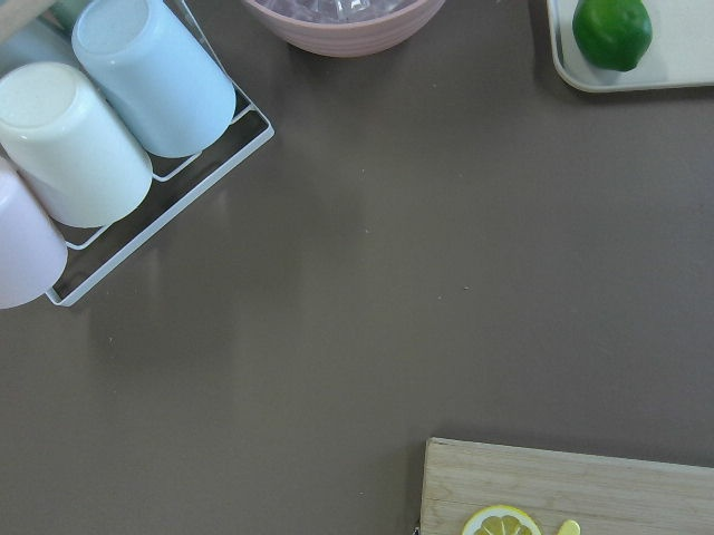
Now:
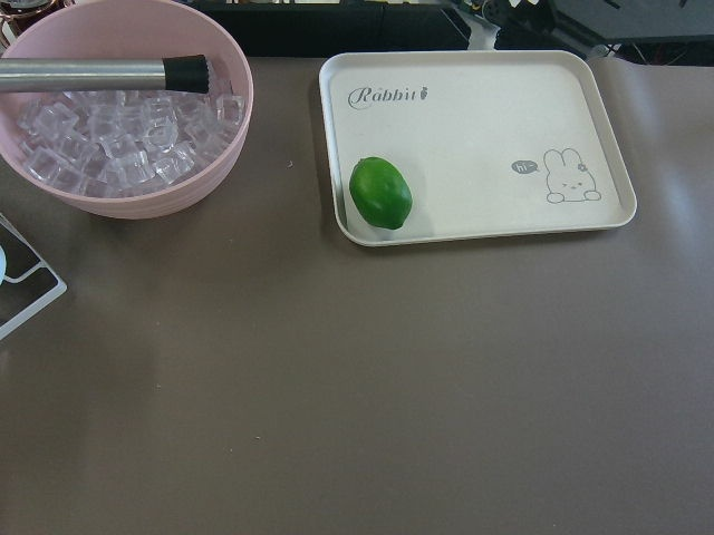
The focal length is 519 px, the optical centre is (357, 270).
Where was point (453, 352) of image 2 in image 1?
[683, 214]
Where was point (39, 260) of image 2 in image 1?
[249, 102]
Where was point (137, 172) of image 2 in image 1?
[350, 2]
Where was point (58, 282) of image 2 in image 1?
[268, 126]
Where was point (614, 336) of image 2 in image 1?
out of view
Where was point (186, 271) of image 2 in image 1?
[390, 118]
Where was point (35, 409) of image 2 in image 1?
[254, 248]
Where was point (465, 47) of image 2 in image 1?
out of view
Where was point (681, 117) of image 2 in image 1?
out of view
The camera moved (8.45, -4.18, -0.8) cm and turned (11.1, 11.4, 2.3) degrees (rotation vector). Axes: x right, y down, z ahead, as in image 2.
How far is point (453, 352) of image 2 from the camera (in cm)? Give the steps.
Same point in image 1: (683, 214)
Lens distortion: small
With the camera's turn undone = (683, 214) rotated by (-11.1, -11.4, -2.3) degrees = (552, 306)
Shift in x = 552 - 453 = 99 px
Pixels from centre = 552 - 357 = 195 px
Depth = (focal length × move right - pixels from centre × move ahead) / shift = (519 × 8.45 - 195 × (-0.8)) / 99 = (4385.55 - (-156)) / 99 = 4541.55 / 99 = 45.9 cm
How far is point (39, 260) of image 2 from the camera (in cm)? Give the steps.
Same point in image 1: (249, 102)
Lens distortion: small
With the camera's turn undone = (249, 102) rotated by (-11.1, -11.4, -2.3) degrees = (137, 208)
Shift in x = 137 - 39 = 98 px
Pixels from centre = 137 - 357 = -220 px
Depth = (focal length × move right - pixels from centre × move ahead) / shift = (519 × 8.45 - (-220) × (-0.8)) / 98 = (4385.55 - 176) / 98 = 4209.55 / 98 = 43.0 cm
